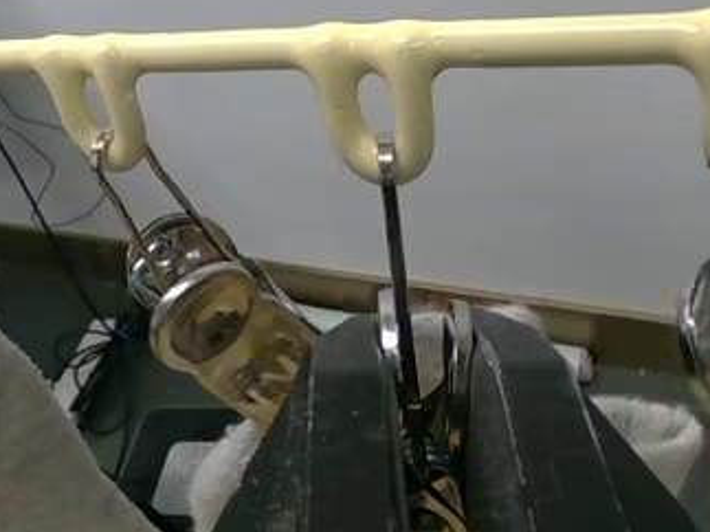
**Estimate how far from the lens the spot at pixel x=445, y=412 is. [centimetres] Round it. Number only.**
10

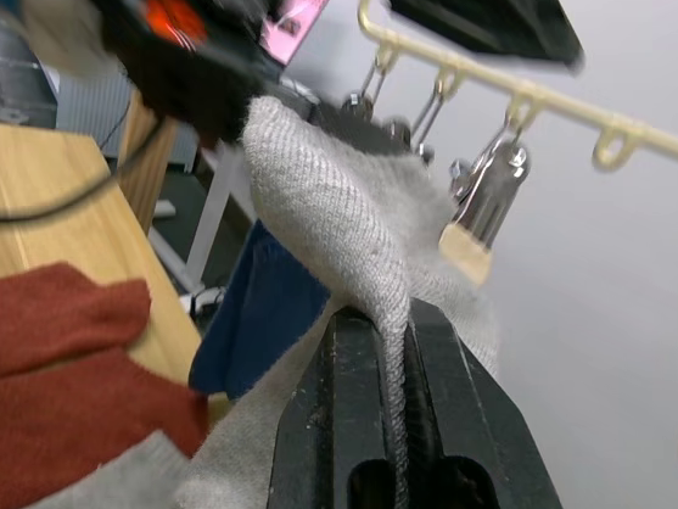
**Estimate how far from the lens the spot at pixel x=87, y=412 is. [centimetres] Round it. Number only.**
27

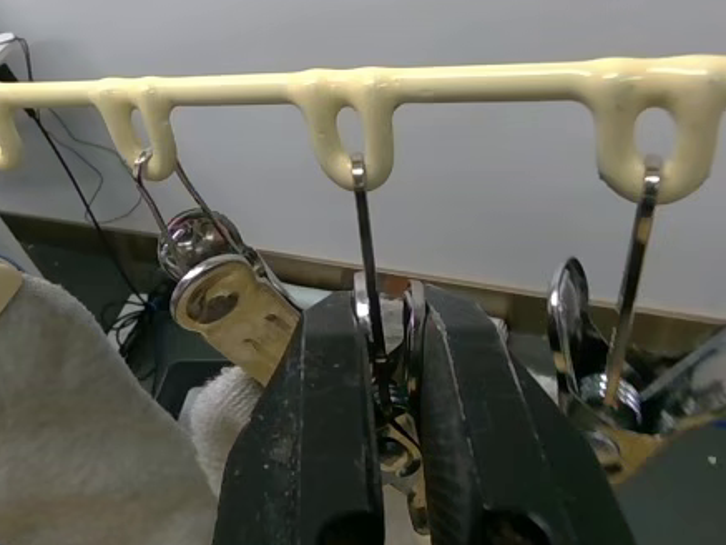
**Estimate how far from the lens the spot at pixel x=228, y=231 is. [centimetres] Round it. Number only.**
14

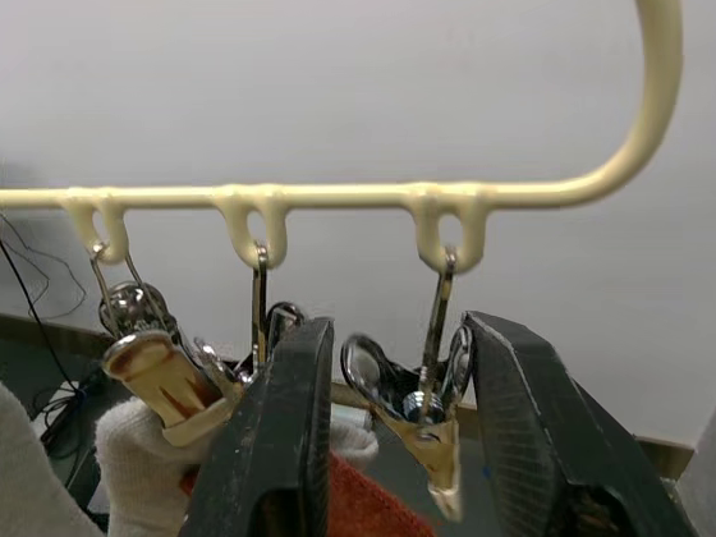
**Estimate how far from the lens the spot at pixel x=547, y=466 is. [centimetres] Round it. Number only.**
6

